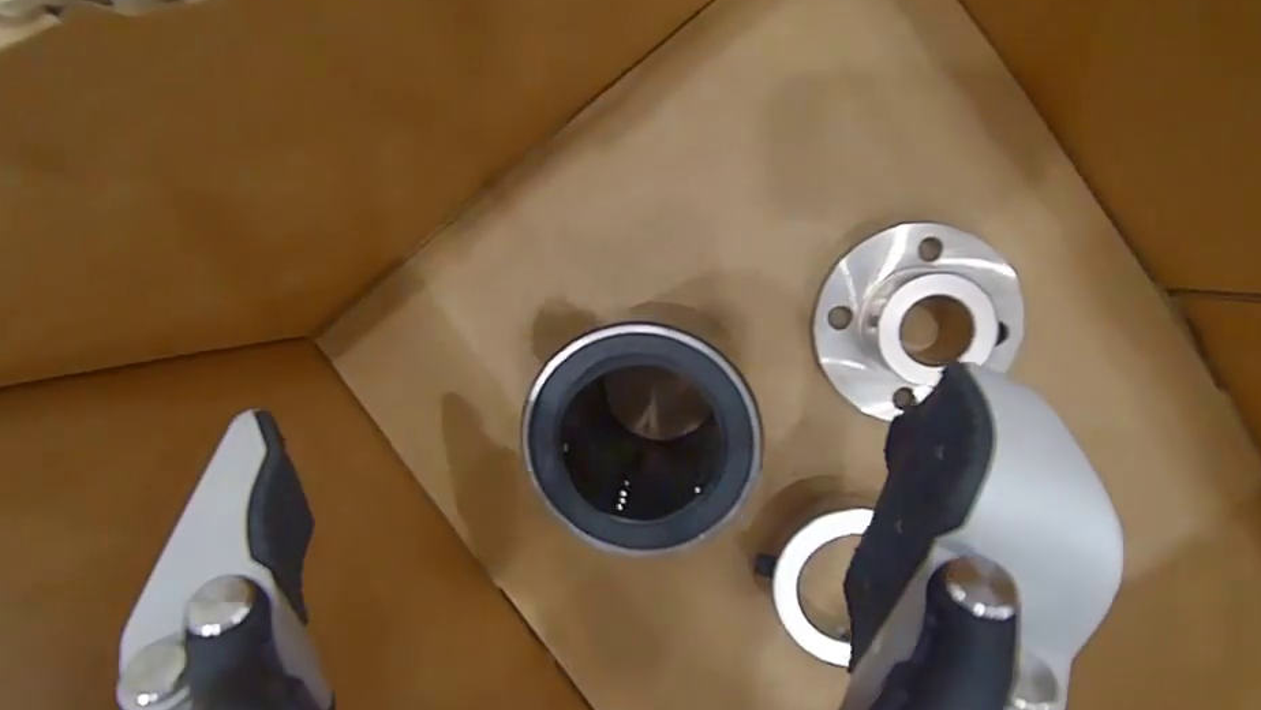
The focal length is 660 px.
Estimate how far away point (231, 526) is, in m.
0.09
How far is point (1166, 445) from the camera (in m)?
0.18
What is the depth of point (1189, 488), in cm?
18.1
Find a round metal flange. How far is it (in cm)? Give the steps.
Pixel: (943, 272)
Edges: (816, 354), (1013, 270)
Size in the image = √((1013 - 816)² + (354 - 270)²) = 214 px
Actual size ≈ 5.9 cm
Distance = focal length × actual size / size in the image = 660 × 5.9 / 214 = 18.2 cm
